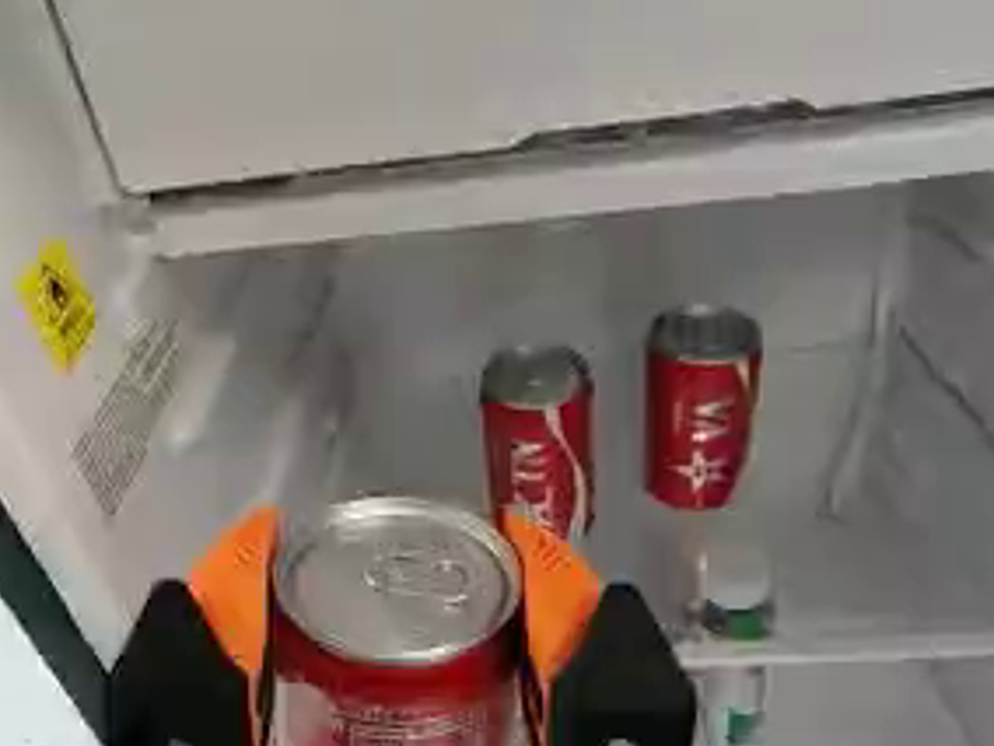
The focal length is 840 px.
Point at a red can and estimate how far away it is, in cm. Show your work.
Pixel: (705, 348)
Opposite edges: (703, 306), (703, 506)
Span in pixels = 506 − 306 = 200 px
Real span ≈ 10.8 cm
Distance from the camera = focal length × real span ÷ span in pixels = 840 × 10.8 ÷ 200 = 45.4 cm
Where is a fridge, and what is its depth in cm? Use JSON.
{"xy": [222, 5], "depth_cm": 22.5}
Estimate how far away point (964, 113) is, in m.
0.247
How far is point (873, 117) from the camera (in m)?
0.252
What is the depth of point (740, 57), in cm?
23.2
